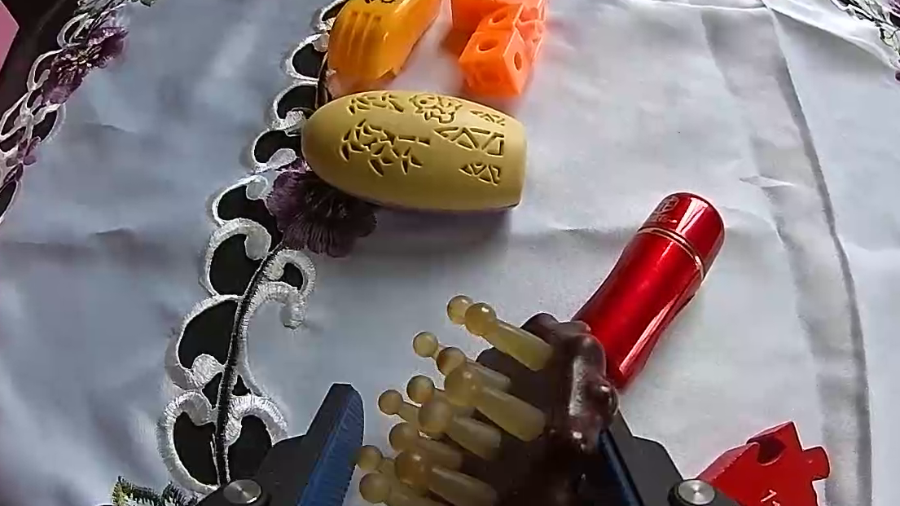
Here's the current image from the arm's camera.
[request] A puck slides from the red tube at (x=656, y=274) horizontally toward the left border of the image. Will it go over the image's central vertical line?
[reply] yes
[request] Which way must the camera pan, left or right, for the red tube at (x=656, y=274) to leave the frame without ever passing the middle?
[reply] left
